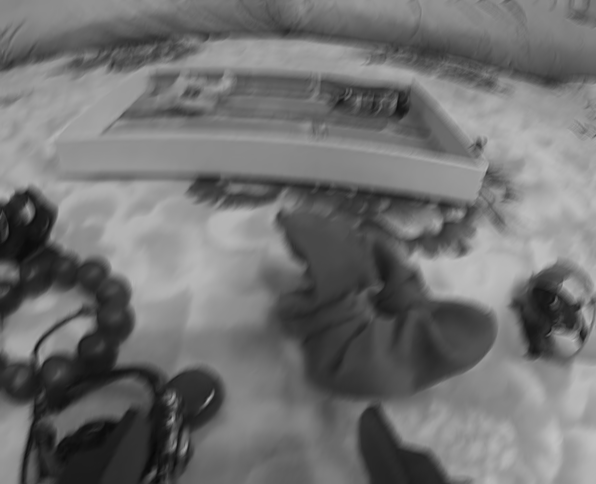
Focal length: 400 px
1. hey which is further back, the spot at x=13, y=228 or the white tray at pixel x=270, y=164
white tray at pixel x=270, y=164
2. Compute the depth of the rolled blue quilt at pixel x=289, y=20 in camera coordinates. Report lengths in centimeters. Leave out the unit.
77.6
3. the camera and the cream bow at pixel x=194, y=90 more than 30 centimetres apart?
Yes
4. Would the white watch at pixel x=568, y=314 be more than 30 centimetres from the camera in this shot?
No
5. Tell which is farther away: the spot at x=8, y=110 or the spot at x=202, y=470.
spot at x=8, y=110
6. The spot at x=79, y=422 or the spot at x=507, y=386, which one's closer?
spot at x=79, y=422
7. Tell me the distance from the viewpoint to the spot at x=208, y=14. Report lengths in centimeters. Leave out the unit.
75.8
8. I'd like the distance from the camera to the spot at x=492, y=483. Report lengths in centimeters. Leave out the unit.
12.2
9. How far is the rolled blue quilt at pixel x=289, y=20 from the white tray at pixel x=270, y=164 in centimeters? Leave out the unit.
65.3
